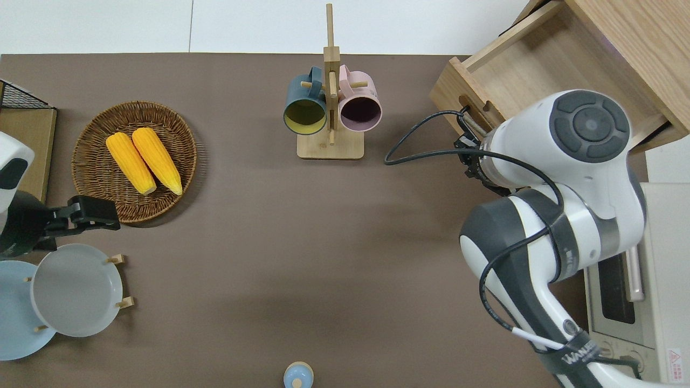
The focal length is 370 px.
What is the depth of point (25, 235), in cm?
38.4
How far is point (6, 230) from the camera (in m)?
0.36
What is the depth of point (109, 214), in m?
0.47
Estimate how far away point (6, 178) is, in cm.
34.3
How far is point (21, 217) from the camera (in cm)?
37.6
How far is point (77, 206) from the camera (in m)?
0.42
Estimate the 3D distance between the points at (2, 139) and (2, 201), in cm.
5.7
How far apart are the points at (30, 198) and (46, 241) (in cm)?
13.9
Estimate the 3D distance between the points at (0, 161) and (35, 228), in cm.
8.7
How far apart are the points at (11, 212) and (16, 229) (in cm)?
1.8
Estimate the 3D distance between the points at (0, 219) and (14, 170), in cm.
4.7
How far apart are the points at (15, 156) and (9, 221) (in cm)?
6.9
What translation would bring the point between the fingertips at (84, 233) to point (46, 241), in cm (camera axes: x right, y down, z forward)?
-4.1, 1.0, -1.5
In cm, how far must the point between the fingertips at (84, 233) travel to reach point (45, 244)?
4.6
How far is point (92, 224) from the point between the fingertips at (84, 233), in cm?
7.4
